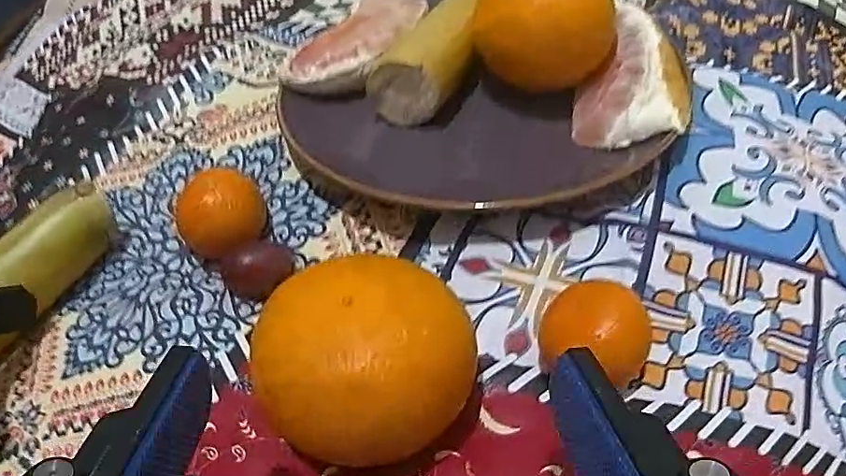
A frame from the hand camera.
Operator: Suppose someone stood far beyond both objects, looking straight back toward the camera. Which would be nearer to them, the pink pomelo segment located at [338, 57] or the large orange located at [359, 348]?
Robot: The pink pomelo segment.
Operator: A robot ignoring depth compares the image sizes of the large orange located at [359, 348] and the pink pomelo segment. Would it underestimate or overestimate the true size of the pink pomelo segment relative to the large orange located at [359, 348]?
Robot: Underestimate.
